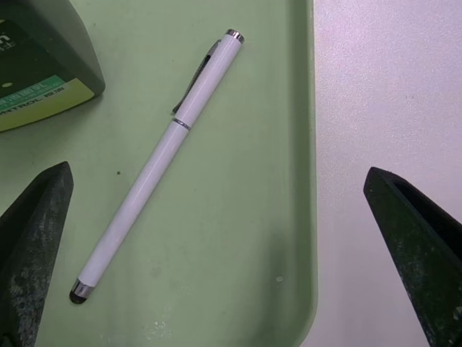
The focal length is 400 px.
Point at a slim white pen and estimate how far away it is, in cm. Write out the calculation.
Position in the image: (217, 61)
Opposite edges: (71, 301), (236, 30)
Apparent size = √((236 − 71)² + (301 − 30)²) = 317 px
Physical size ≈ 14.0 cm
Distance = focal length × physical size / apparent size = 400 × 14.0 / 317 = 17.7 cm
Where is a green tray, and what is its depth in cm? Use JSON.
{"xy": [198, 309], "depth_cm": 18.2}
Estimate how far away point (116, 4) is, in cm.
18.0
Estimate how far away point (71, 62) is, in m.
0.129
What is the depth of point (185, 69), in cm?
18.0
